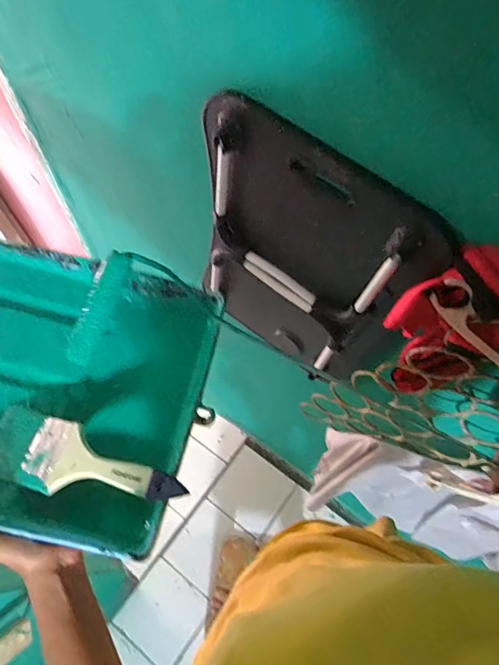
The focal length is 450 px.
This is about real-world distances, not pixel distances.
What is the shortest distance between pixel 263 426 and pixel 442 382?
119.0cm

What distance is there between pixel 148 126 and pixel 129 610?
1917 millimetres

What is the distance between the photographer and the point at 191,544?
2.035 m

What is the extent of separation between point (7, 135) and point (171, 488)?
1.538 metres

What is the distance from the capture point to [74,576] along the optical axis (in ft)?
1.399

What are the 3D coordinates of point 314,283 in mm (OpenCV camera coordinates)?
(110, -83, 768)

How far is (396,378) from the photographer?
0.776 meters

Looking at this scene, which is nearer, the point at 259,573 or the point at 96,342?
the point at 259,573

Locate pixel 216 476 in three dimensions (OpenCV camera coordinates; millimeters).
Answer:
(-157, 686, 2156)

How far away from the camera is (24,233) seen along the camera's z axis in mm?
2227

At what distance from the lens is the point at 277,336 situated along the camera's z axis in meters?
1.024

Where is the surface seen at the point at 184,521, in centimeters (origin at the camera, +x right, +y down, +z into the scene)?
(-29.9, 86.5, 206.7)

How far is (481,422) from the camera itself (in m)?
0.807

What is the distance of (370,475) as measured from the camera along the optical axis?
4.237 ft

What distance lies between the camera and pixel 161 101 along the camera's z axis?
735mm

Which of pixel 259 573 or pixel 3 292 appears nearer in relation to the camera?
pixel 259 573

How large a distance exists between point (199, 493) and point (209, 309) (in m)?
1.788

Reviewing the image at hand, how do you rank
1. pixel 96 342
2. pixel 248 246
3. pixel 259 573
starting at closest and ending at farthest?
pixel 259 573 < pixel 96 342 < pixel 248 246

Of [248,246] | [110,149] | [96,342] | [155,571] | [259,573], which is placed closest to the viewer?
[259,573]

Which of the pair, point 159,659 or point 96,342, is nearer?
point 96,342

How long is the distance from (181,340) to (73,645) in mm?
305

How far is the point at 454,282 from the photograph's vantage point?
1.737ft

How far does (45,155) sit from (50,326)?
0.805m
